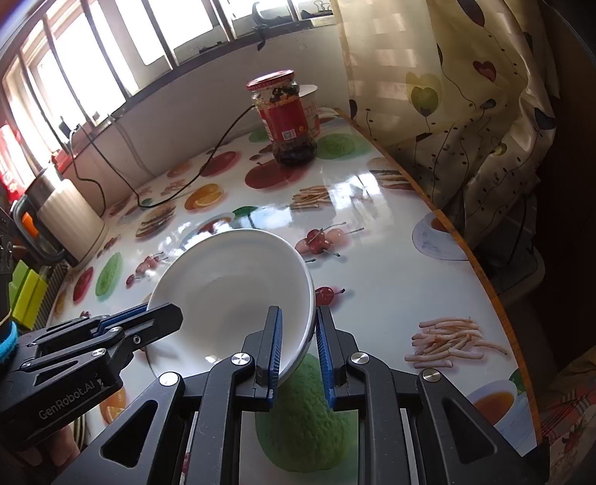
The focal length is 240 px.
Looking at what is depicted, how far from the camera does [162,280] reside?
0.144m

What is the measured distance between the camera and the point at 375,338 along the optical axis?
0.495 feet

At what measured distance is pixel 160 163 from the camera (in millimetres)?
504

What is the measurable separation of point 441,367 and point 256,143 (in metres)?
0.464

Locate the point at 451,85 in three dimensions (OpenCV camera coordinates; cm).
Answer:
(24.8, -25.8, 25.6)

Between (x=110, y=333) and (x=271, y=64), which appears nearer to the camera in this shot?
(x=110, y=333)

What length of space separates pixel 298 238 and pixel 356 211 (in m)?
0.066

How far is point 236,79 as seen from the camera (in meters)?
0.405

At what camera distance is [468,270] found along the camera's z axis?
0.157 meters

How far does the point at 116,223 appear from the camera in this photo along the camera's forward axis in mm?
430

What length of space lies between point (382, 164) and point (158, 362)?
30.9 cm

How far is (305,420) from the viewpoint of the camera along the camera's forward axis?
4.94 inches

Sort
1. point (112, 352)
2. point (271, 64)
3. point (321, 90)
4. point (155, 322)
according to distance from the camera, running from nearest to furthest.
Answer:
point (112, 352), point (155, 322), point (271, 64), point (321, 90)

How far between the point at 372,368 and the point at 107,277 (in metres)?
0.424

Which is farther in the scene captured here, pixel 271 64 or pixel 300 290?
pixel 271 64

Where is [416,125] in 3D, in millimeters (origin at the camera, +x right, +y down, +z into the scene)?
(201, -200, 326)

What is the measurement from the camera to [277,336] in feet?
0.309

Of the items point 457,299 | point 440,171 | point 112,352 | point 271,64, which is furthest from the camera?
point 271,64

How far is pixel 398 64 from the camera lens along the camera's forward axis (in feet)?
0.879

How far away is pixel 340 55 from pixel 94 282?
0.676 m

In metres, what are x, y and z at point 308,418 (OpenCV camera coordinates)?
(0.007, 0.118, 0.126)

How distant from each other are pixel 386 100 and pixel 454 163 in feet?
0.521

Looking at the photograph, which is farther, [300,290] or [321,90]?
[321,90]
